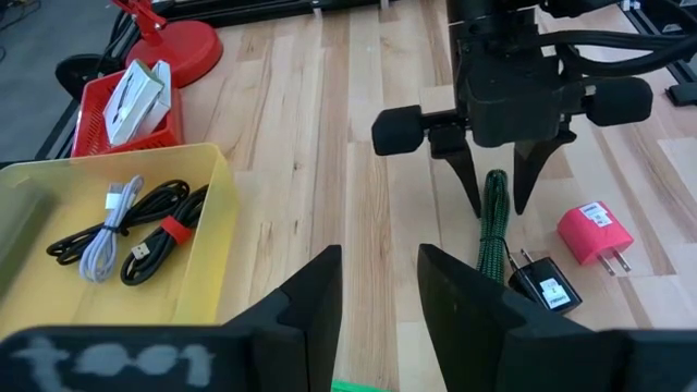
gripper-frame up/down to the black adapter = Down 90 millimetres.
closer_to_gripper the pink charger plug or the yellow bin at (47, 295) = The pink charger plug.
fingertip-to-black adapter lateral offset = Right 128 millimetres.
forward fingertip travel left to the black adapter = 126 millimetres.
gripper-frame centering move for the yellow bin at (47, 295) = Left 316 millimetres; down 155 millimetres.
